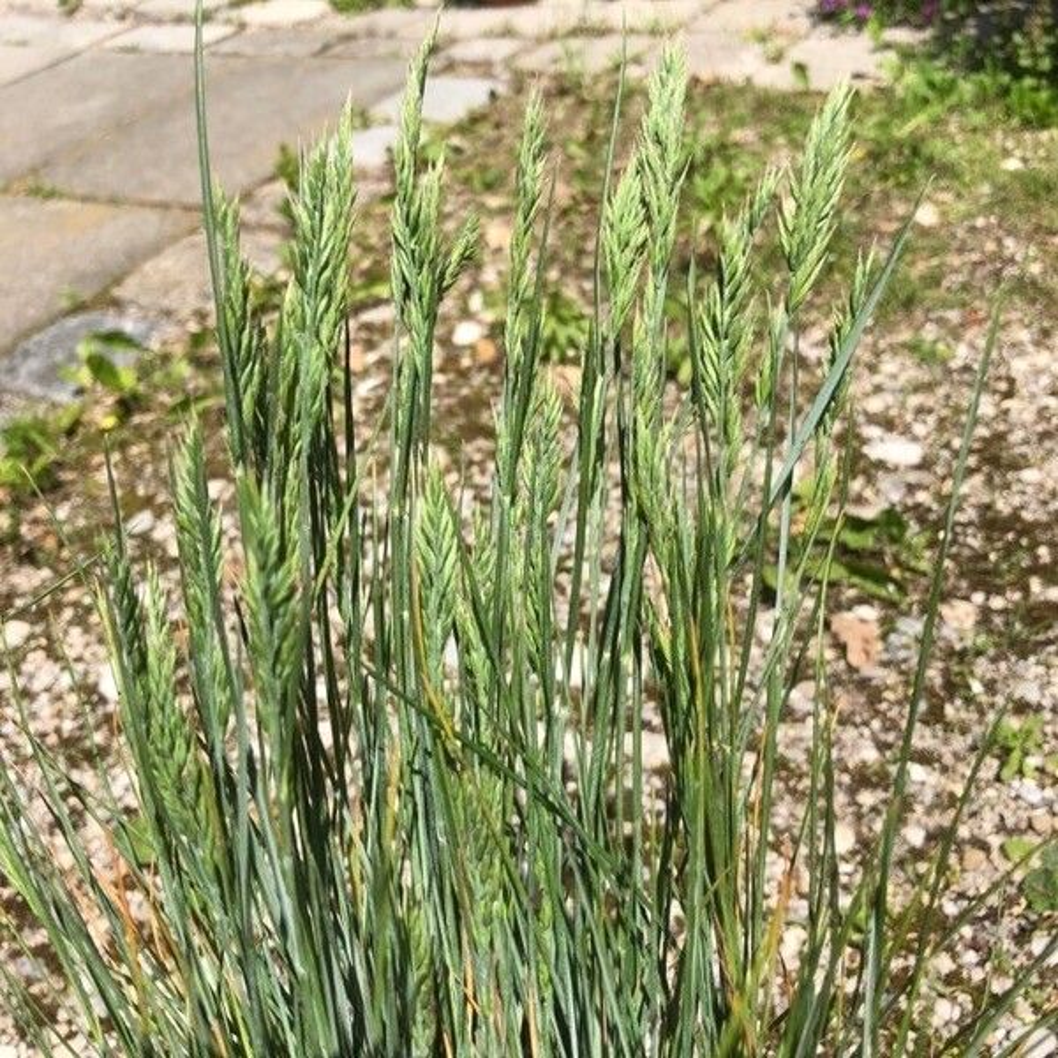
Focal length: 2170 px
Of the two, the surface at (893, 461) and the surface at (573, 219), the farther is the surface at (573, 219).
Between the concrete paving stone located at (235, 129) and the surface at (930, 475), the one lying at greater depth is the concrete paving stone located at (235, 129).
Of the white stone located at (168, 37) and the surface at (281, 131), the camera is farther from the white stone located at (168, 37).
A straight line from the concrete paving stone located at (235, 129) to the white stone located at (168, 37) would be 0.39 m long.
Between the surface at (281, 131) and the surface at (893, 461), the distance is 0.84 m.
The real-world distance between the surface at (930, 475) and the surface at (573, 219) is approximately 0.48 m.
